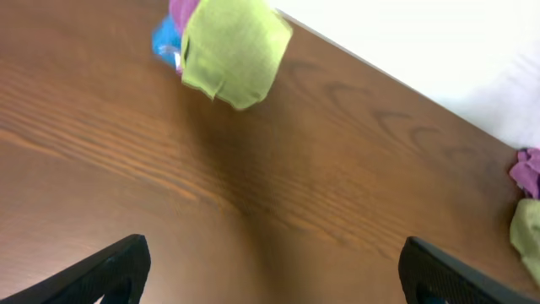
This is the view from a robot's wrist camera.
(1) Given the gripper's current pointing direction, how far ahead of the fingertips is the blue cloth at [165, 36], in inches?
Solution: 12.9 inches
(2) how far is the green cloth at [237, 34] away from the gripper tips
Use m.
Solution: 0.306 meters
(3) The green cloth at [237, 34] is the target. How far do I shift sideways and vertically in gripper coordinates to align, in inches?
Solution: Left 1.7 inches, up 2.2 inches
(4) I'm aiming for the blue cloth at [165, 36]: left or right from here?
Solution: Left
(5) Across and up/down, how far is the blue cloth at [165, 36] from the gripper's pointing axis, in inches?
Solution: Left 5.7 inches, up 2.0 inches
